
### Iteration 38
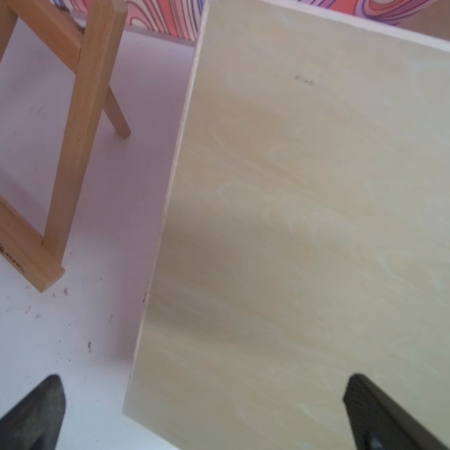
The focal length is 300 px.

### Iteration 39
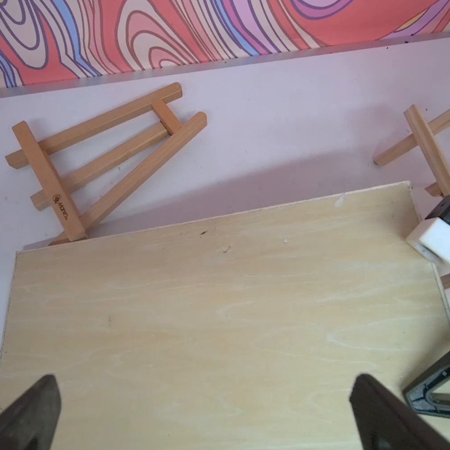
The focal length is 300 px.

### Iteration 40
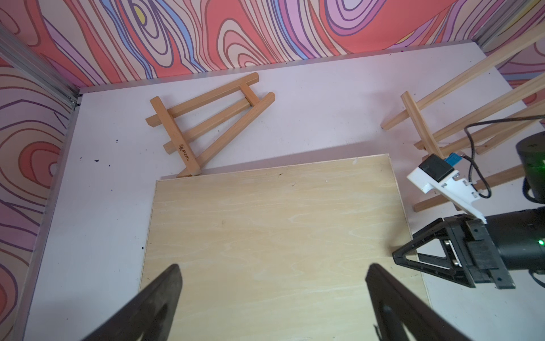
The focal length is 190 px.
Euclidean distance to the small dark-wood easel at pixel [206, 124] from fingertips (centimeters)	40.2
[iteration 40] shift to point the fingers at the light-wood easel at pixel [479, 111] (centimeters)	32.6 to the right / 2.6 up
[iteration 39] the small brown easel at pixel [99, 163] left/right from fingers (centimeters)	15.3 to the left
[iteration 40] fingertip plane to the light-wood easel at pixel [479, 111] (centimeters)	24.2
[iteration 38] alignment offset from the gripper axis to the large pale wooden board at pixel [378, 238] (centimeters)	8.2 to the right / 1.9 up
